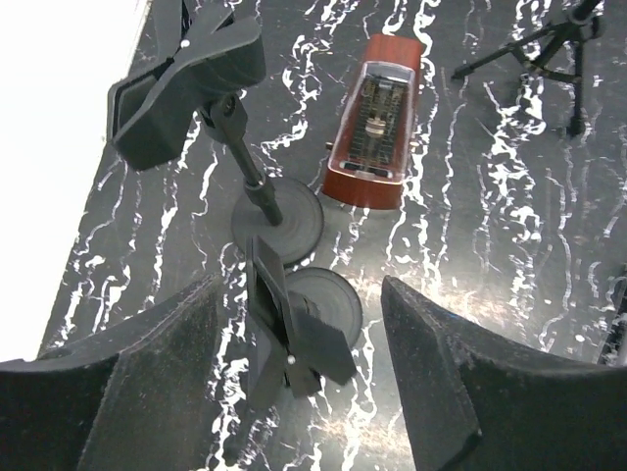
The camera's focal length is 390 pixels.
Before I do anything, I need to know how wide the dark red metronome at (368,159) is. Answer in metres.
0.061 metres
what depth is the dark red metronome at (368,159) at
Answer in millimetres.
376 millimetres
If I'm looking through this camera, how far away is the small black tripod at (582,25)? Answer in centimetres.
37.6 centimetres
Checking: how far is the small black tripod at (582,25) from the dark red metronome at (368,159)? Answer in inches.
9.9 inches
